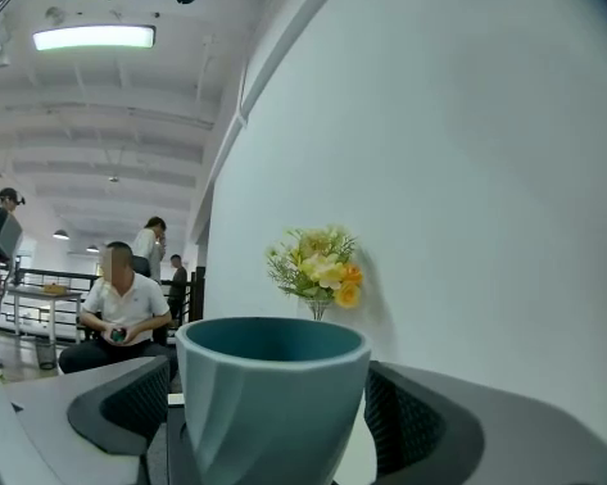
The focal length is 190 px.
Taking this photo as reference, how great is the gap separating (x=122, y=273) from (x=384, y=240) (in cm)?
133.7

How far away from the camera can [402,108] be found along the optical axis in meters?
0.31

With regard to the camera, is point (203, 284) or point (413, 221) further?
point (203, 284)

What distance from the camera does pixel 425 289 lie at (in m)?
0.25

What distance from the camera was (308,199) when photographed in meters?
0.51

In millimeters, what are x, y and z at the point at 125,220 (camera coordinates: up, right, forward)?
(799, -5156, 4225)

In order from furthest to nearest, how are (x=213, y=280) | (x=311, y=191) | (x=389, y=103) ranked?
(x=213, y=280)
(x=311, y=191)
(x=389, y=103)

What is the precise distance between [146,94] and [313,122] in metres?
2.93

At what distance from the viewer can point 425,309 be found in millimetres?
243

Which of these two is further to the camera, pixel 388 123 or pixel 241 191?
pixel 241 191

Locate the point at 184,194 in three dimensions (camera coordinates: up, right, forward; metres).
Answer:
(1.422, -3.258, 4.700)

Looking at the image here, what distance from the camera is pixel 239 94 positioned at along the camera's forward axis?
1200 millimetres

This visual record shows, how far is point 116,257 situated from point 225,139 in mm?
1208

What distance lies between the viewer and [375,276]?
0.32 metres

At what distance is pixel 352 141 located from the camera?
0.41 meters

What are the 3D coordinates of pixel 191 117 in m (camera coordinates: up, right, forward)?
(1.845, -1.496, 2.241)

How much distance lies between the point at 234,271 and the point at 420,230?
0.89 meters

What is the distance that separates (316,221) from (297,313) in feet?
0.77

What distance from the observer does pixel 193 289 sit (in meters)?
2.55

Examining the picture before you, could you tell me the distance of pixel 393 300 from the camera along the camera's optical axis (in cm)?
28.4

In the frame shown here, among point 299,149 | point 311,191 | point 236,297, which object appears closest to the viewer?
point 311,191

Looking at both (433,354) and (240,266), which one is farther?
(240,266)

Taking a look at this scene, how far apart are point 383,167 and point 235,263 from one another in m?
0.84
